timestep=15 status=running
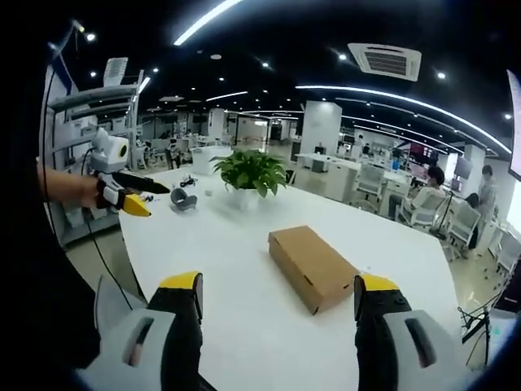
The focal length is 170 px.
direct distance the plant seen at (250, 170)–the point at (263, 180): 0.08 m
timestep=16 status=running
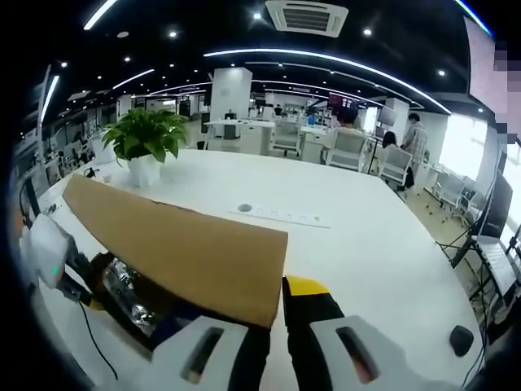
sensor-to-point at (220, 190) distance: 0.57 m
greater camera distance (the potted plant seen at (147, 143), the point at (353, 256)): The potted plant seen at (147, 143)
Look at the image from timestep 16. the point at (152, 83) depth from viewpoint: 3.57 m
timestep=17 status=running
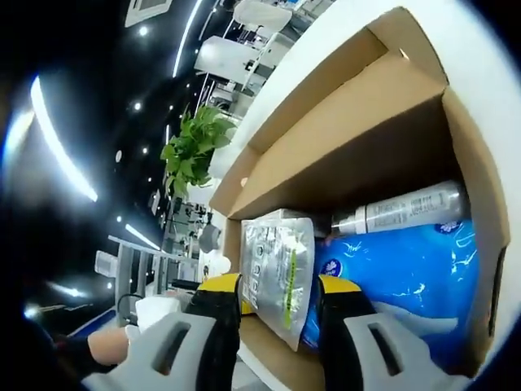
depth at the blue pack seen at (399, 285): 0.06 m
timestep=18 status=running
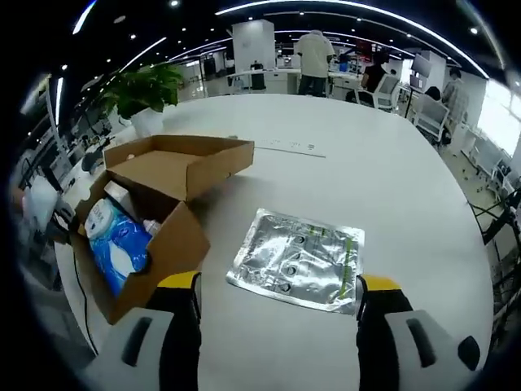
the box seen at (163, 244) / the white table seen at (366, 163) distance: 0.39 m
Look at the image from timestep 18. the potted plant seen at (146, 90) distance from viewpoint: 0.40 m
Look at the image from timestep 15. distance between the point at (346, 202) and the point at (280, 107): 4.24 m
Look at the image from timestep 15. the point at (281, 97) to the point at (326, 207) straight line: 5.48 m
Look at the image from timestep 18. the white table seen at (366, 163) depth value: 0.34 m
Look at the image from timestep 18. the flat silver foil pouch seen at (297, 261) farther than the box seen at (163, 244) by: 0.07 m
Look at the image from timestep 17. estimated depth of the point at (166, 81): 2.72 m
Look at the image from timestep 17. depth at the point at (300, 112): 0.23 m
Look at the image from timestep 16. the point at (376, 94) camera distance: 4.67 m
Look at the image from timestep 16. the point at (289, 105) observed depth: 5.19 m
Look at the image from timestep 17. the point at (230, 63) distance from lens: 3.75 m
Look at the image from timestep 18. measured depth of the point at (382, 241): 0.21 m
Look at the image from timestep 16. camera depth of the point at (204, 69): 4.01 m
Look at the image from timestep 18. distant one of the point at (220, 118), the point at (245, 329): The point at (220, 118)
